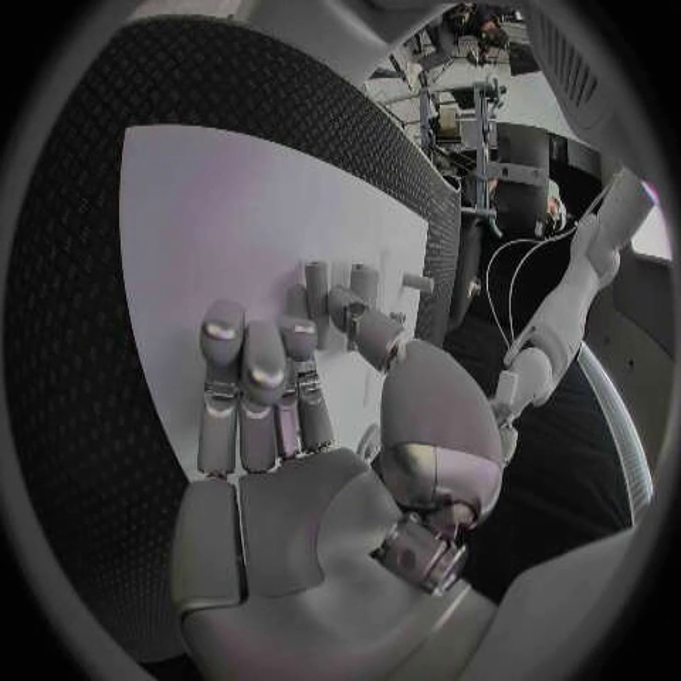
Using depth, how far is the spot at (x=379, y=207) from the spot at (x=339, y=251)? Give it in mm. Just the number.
75
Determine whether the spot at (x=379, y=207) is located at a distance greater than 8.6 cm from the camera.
Yep
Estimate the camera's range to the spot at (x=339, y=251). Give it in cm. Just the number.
16.2
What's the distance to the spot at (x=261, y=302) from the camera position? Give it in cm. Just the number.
12.3
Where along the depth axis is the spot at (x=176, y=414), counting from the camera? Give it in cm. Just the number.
9.4
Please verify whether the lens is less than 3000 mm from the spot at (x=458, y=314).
Yep
